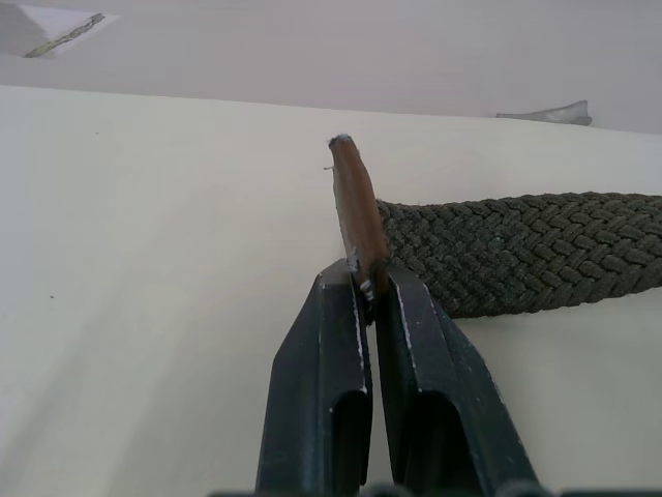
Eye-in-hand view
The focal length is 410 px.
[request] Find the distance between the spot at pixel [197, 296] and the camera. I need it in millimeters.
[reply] Maybe 113 mm.
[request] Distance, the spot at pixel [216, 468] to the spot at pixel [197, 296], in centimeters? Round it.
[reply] I get 5 cm.
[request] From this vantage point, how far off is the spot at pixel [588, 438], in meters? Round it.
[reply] 0.08 m.
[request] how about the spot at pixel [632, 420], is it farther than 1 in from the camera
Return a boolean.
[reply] True
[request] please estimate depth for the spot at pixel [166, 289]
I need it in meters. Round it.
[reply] 0.12 m, roughly.
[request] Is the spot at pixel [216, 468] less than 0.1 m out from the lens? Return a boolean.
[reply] True
